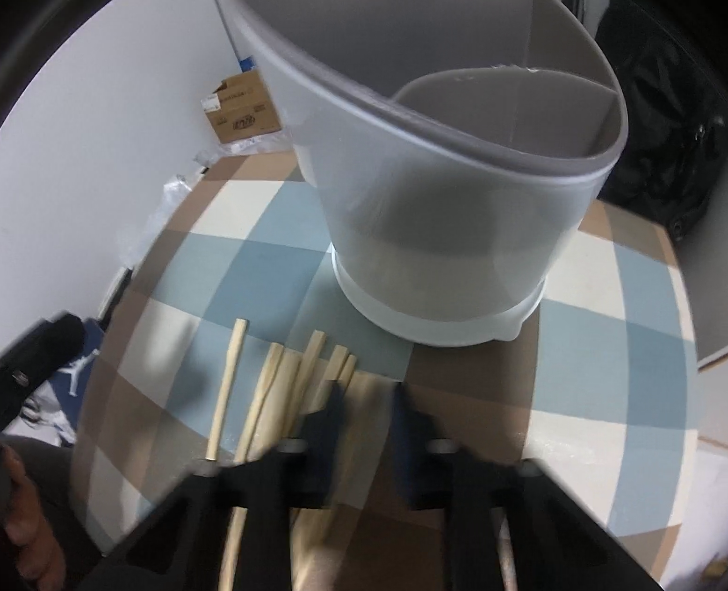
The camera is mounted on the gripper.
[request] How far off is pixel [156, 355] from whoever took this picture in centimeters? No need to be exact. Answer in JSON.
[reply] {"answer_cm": 15}
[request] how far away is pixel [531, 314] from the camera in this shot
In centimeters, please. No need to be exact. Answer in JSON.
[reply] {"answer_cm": 13}
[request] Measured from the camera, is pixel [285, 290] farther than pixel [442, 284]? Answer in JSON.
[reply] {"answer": true}
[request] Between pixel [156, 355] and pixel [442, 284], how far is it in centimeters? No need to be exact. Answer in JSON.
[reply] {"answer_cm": 17}
